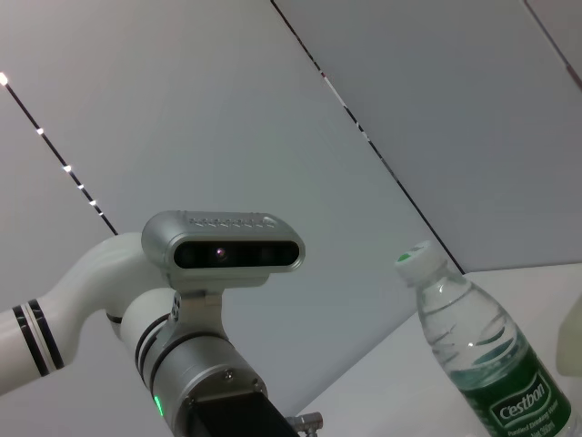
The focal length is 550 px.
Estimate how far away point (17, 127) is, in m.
0.767
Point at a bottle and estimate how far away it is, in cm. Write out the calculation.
Location: (473, 356)
Opposite edges: (447, 375), (519, 326)
Size in pixels = √((519 − 447)² + (375 − 326)²) = 87 px
Physical size ≈ 6.0 cm
Depth = focal length × physical size ÷ size in pixels = 550 × 6.0 ÷ 87 = 37.9 cm
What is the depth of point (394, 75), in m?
0.737
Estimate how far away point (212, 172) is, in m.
0.829
